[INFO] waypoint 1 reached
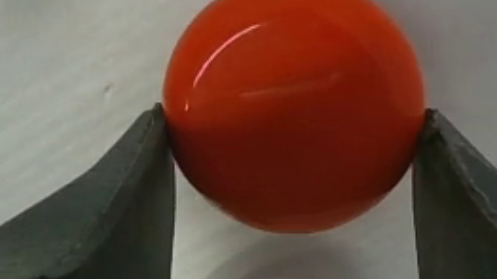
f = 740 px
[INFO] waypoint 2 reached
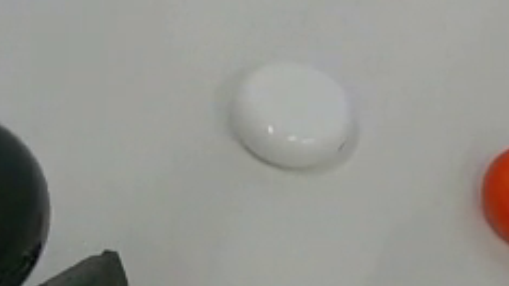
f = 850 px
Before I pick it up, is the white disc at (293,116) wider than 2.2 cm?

yes

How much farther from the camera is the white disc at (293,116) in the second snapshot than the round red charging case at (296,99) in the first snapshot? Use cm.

20.7 cm

